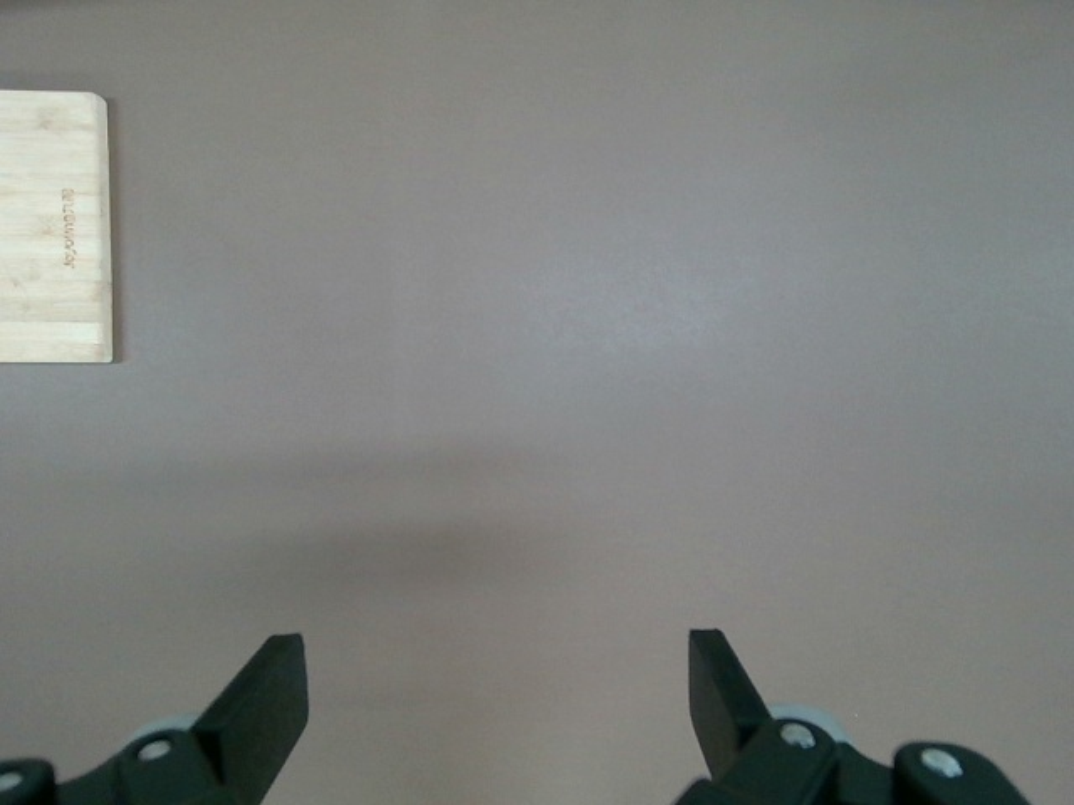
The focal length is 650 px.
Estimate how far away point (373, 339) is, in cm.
60.2
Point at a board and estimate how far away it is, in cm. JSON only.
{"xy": [54, 133], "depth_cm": 57.1}
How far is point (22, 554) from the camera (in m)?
0.61
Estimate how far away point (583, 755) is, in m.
0.62
